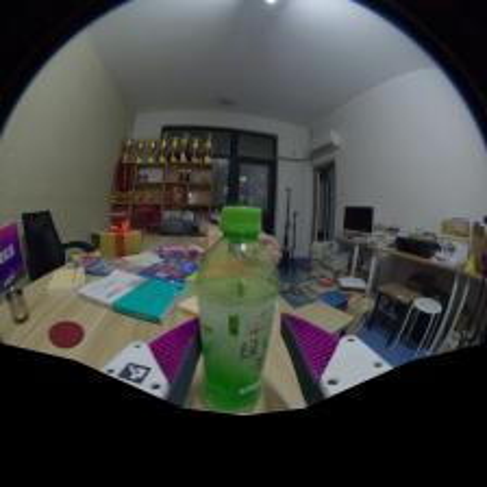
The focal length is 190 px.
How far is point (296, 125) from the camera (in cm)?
342.6
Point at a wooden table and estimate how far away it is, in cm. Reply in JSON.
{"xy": [98, 327], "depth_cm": 23.9}
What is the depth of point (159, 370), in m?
0.07
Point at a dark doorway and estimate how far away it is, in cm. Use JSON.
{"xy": [255, 175], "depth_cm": 347.9}
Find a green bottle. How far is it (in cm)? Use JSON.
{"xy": [238, 311], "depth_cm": 9.8}
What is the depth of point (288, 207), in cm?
371.3
